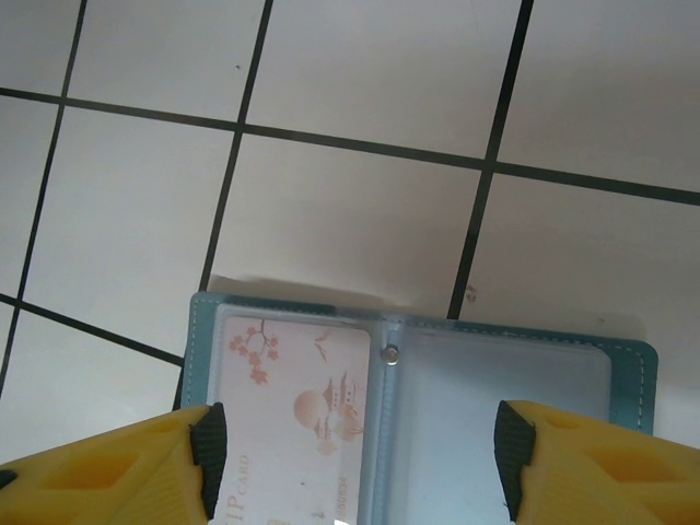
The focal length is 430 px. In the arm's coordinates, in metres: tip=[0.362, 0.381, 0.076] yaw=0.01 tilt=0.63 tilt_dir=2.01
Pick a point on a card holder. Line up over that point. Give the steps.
Card holder: pixel (416, 405)
Spot straight below the gripper: (403, 387)
Gap right in the image ~ 0.004 m
Gap up in the image ~ -0.006 m
Image right, in the arm's axes = (cos(yaw), sin(yaw)) = (cos(0.01), sin(0.01)) = (1.000, 0.010)
Image up, in the arm's axes = (-sin(yaw), cos(yaw)) = (-0.010, 1.000)
Move = gap right * image right + gap up * image up = 0.004 * (1.000, 0.010) + (-0.006) * (-0.010, 1.000) = (0.004, -0.006) m
Target = tip + move = (0.362, 0.381) + (0.004, -0.006) = (0.366, 0.375) m
Distance to move = sqrt(0.004**2 + (-0.006)**2) = 0.007 m
Already lined up (within 0.02 m)? 0.007 < 0.02, so yes
